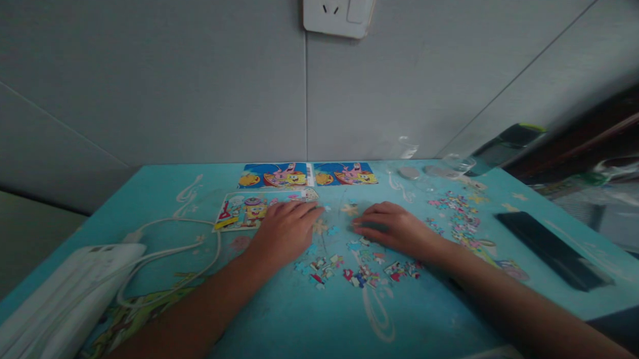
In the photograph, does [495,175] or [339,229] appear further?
[495,175]

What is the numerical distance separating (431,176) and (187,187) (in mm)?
577

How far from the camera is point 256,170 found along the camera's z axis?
0.395m

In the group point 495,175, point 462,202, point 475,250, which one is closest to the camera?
point 475,250

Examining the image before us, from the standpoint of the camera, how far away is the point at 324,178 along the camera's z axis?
1.259 feet

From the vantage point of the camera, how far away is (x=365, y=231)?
0.259 metres

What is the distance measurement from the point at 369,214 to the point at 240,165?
0.334 m

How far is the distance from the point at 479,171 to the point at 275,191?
0.548m

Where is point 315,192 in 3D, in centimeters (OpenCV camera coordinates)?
(-0.7, 3.9, 35.0)

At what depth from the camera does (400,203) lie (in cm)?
34.0

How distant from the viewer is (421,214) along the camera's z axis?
317 mm

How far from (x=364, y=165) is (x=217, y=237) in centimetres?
37.9

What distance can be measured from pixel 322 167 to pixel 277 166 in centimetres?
11.5

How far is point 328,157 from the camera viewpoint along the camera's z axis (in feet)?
1.409

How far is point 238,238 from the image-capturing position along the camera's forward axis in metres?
0.268

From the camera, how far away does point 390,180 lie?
39.2 centimetres

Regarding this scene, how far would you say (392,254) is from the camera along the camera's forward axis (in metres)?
0.255

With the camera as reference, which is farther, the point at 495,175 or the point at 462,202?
the point at 495,175

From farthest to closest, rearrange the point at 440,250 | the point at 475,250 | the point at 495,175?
the point at 495,175, the point at 475,250, the point at 440,250

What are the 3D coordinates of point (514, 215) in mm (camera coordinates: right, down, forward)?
(441, 108, 327)

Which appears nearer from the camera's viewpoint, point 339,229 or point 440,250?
point 440,250

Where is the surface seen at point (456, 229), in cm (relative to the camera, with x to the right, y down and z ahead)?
(27.3, 13.1, 29.6)

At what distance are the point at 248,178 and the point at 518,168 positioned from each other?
0.920m
